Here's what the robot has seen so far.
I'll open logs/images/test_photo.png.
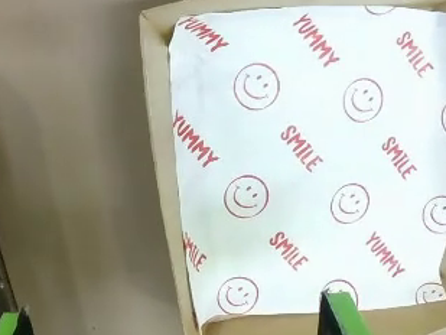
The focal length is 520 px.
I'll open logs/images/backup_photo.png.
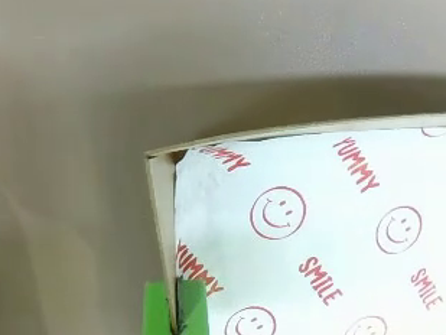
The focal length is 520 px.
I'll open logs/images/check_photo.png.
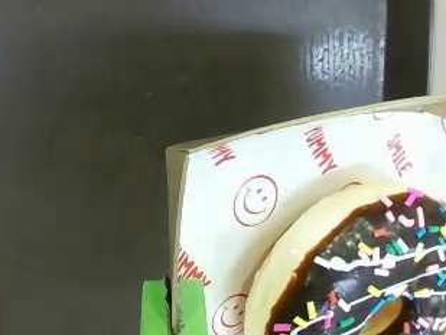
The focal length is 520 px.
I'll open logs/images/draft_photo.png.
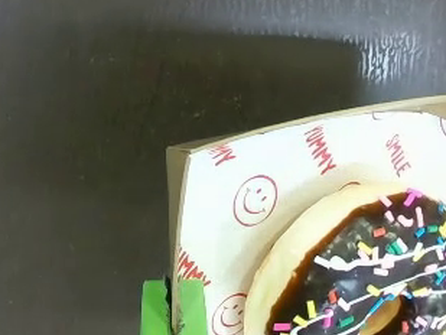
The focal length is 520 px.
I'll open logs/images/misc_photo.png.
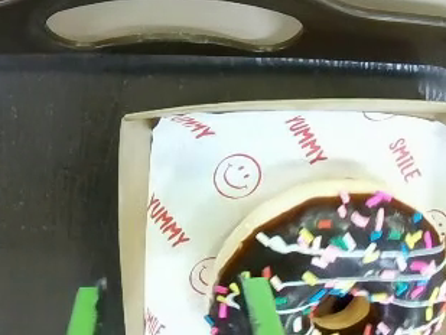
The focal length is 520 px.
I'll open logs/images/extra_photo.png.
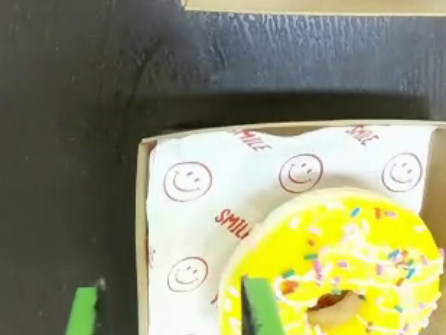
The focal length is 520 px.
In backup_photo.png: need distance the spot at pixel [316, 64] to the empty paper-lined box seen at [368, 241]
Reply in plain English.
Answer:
Roughly 65 millimetres in a straight line.
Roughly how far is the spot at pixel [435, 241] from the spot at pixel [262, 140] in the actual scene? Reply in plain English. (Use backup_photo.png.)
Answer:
Straight line: 78 millimetres.
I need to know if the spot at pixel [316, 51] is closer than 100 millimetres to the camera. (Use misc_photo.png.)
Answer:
nope
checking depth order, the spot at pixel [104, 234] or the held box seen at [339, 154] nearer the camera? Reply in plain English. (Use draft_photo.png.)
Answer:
The held box seen at [339, 154] is closer to the camera.
